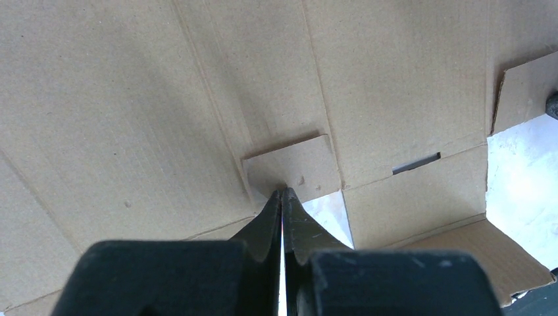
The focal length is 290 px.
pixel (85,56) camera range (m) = 0.110
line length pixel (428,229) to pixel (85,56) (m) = 0.202
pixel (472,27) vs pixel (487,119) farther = pixel (487,119)
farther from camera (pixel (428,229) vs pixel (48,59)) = pixel (428,229)
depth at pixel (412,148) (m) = 0.155
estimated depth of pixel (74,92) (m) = 0.114
